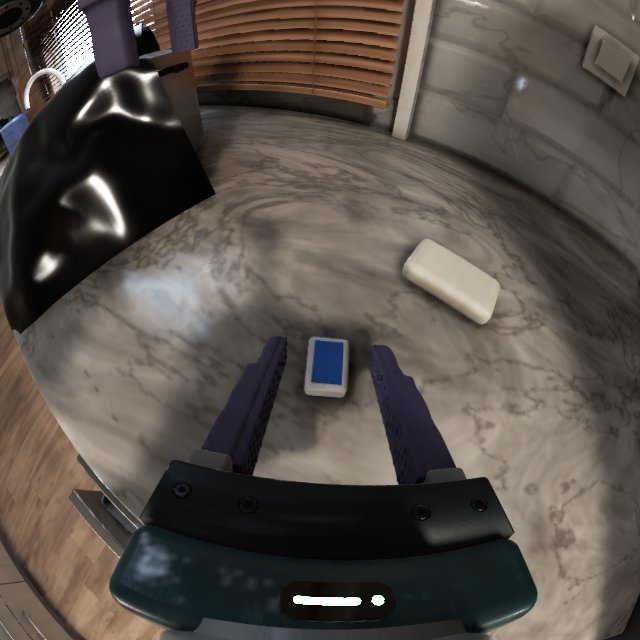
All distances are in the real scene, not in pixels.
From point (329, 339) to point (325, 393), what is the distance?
3.4 centimetres

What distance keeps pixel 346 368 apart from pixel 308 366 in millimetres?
23

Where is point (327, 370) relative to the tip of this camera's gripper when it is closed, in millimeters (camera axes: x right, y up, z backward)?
(-1, -10, 2)

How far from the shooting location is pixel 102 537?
146mm

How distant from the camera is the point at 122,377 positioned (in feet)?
0.553

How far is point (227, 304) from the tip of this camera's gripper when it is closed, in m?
0.092

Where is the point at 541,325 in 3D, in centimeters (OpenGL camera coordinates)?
(21.4, -0.5, -21.0)

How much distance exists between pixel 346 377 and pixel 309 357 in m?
0.026

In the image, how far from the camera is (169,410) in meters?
0.160

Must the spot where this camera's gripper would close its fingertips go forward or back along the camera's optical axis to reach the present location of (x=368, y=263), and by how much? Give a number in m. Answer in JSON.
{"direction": "forward", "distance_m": 0.068}

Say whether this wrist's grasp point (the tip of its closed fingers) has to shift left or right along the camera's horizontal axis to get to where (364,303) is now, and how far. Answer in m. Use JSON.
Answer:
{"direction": "right", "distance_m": 0.029}

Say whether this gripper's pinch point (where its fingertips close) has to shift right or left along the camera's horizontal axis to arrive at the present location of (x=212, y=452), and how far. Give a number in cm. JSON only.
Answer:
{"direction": "left", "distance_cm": 3.6}

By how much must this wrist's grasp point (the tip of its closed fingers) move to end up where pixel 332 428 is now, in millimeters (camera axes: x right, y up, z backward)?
(2, -46, 5)

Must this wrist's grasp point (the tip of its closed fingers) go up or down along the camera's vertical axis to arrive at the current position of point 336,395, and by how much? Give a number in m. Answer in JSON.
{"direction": "down", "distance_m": 0.026}

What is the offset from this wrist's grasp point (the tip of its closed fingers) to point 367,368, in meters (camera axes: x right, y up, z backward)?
(0.026, -0.012, -0.017)

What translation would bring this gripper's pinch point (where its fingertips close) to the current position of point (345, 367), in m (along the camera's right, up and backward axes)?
(0.010, -0.009, 0.000)

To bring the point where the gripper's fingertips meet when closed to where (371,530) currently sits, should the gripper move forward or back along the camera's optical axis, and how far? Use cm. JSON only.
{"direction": "back", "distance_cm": 12.3}

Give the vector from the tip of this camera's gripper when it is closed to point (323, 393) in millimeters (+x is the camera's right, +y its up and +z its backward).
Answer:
(-3, -24, 2)

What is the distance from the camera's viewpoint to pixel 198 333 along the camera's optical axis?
0.192 meters

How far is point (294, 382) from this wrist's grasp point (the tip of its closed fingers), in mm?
32
